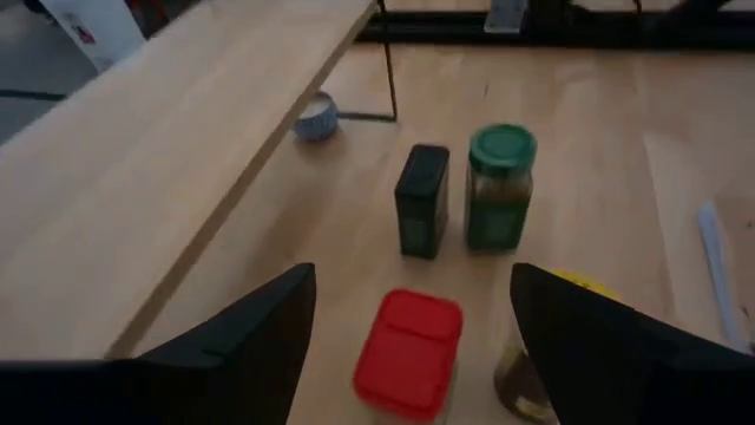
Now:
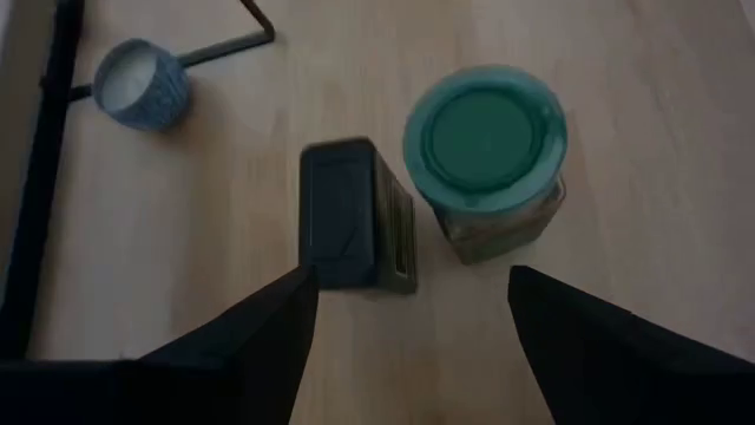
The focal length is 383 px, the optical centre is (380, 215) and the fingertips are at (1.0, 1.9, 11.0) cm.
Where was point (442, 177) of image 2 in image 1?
[484, 150]
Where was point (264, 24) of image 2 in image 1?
[394, 109]
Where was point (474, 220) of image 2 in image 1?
[492, 176]
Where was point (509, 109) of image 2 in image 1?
[516, 136]
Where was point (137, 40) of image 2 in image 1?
[325, 93]
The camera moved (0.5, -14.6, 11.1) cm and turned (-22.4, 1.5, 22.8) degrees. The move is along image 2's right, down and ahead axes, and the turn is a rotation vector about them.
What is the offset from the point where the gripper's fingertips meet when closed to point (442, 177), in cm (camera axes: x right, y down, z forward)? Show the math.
Match in image 1: (484, 150)
Lens distortion: small
Without the rotation = (484, 150) rotated by (22.4, -1.5, -22.8) degrees = (419, -62)
Parallax in y = -62 - 177 = -239 px
Pixels from centre = -62 - 215 = -277 px
Depth = (focal length * move down - pixels from centre * move ahead) / parallax = (383 * (-14.6) - (-277) * 11.1) / (-239) = (-5591.8 - (-3074.7)) / (-239) = -2517.1 / (-239) = 10.5 cm
Right of the camera = (x - centre x) * depth / focal length = (442 - 380) * 10.5 / 383 = 1.7 cm
Down from the camera = (y - centre y) * depth / focal length = (177 - 215) * 10.5 / 383 = -1.0 cm
Offset = (right, down, depth) - fingertips = (1.7, -1.0, 10.5) - (1.0, 1.9, 11.0) = (0.7, -2.9, -0.5) cm
Between the fingers? no
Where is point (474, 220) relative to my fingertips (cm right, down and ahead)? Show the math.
Match in image 1: (492, 176)
Lens distortion: small
Without the rotation = (492, 176) rotated by (22.4, -1.5, -22.8) degrees = (438, -33)
Parallax in y = -33 - 220 = -253 px
Pixels from centre = -33 - 215 = -248 px
Depth = (focal length * move down - pixels from centre * move ahead) / parallax = (383 * (-14.6) - (-248) * 11.1) / (-253) = (-5591.8 - (-2752.8)) / (-253) = -2839 / (-253) = 11.2 cm
Right of the camera = (x - centre x) * depth / focal length = (474 - 380) * 11.2 / 383 = 2.7 cm
Down from the camera = (y - centre y) * depth / focal length = (220 - 215) * 11.2 / 383 = 0.1 cm
Offset = (right, down, depth) - fingertips = (2.7, 0.1, 11.2) - (1.0, 1.9, 11.0) = (1.7, -1.8, 0.2) cm
Between the fingers? maybe
